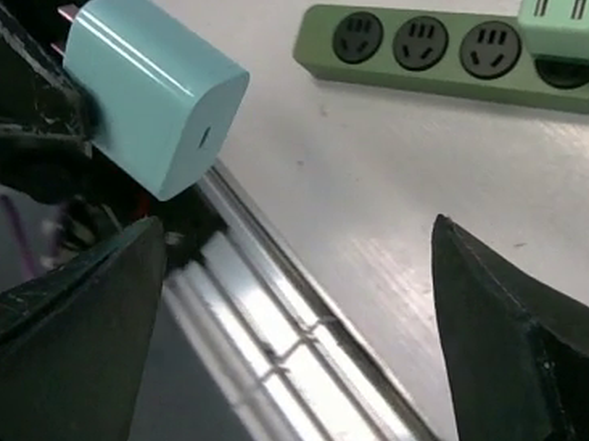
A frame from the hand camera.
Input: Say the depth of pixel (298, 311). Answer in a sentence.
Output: It's about 432 millimeters away.
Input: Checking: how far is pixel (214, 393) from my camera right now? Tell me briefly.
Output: 454 millimeters.
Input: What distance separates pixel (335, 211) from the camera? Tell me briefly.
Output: Somewhere near 431 millimeters.
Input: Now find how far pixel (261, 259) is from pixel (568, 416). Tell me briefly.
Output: Roughly 390 millimeters in a straight line.
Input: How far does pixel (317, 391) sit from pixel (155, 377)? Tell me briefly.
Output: Approximately 135 millimeters.
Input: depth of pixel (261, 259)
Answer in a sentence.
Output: The depth is 453 millimeters.
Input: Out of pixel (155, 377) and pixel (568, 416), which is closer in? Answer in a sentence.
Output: It's pixel (568, 416).
